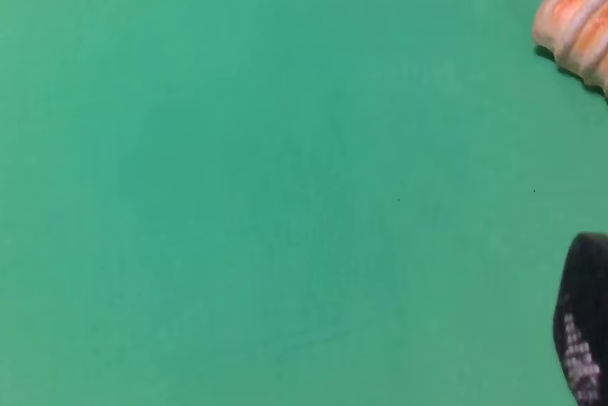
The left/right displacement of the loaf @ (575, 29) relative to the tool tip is 7.3 in to the right.
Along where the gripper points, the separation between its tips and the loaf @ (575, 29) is 11.2 in.
